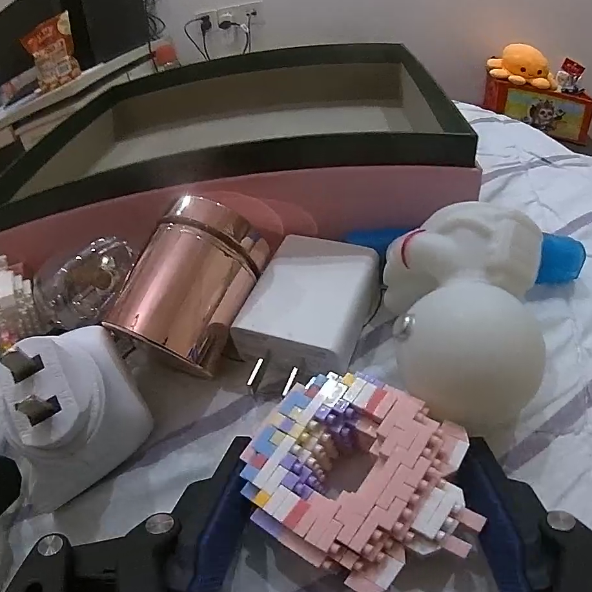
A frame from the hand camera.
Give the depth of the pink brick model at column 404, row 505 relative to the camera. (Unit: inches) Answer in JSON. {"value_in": 3.4}
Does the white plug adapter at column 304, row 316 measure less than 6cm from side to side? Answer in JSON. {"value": true}
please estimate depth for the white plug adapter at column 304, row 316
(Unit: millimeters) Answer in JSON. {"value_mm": 129}
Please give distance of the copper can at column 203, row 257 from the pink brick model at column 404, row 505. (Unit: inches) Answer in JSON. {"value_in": 3.9}
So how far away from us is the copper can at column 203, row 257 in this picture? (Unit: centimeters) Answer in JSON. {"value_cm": 12.4}
